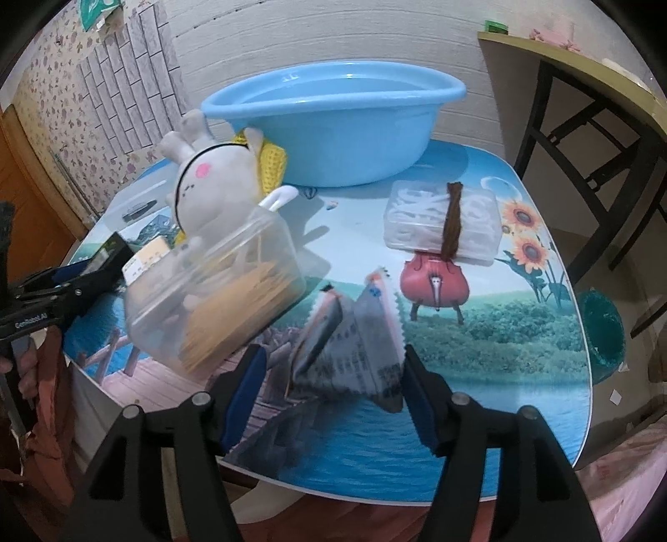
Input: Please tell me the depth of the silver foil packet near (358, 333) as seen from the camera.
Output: 0.102 m
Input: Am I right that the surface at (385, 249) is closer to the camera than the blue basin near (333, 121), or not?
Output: no
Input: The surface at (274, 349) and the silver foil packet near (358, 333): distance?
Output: 0.057 m
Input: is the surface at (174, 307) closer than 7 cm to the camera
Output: no
